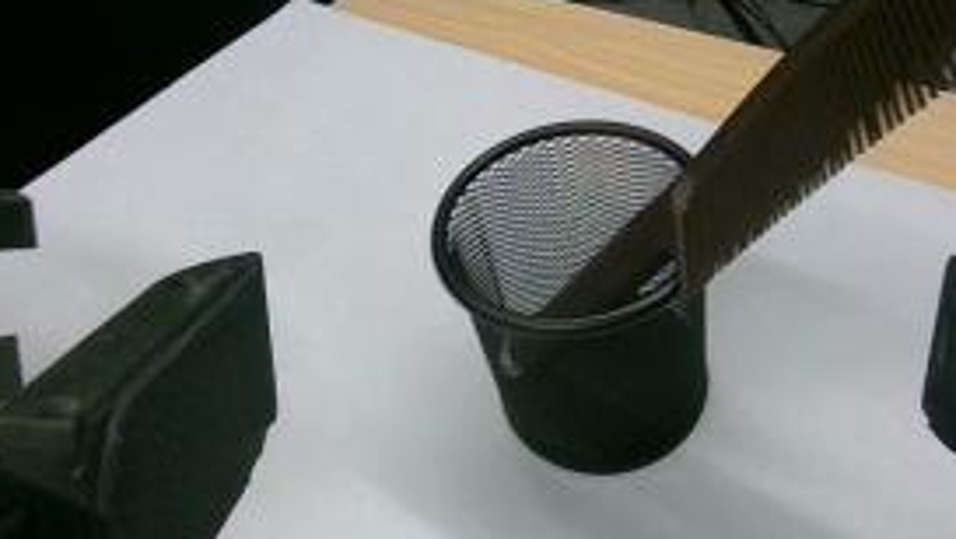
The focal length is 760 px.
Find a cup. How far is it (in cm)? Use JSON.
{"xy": [600, 372], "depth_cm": 23.3}
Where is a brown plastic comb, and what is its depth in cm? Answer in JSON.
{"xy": [943, 5], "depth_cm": 15.3}
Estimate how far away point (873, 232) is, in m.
0.34
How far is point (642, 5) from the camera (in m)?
1.66
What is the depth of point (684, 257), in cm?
21.0
